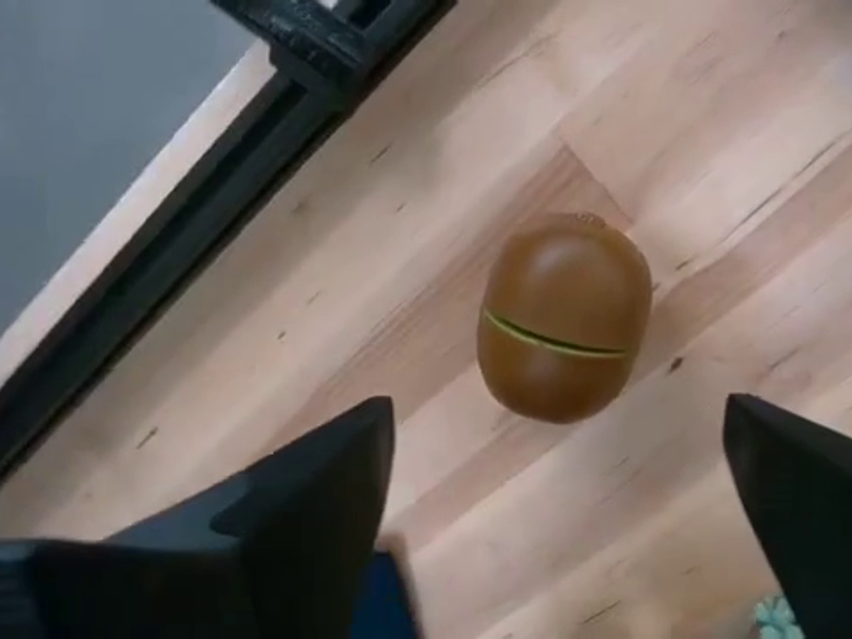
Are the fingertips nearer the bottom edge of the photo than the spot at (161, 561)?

No.

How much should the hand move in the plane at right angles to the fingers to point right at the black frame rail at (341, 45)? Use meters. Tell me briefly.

Approximately 0.064 m to the left and 0.074 m up.

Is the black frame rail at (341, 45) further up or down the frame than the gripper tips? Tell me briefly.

The black frame rail at (341, 45) is further up in the frame.

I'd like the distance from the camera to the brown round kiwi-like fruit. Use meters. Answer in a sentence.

The depth is 0.164 m.

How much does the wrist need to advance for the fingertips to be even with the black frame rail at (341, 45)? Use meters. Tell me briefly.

0.103 m ahead.

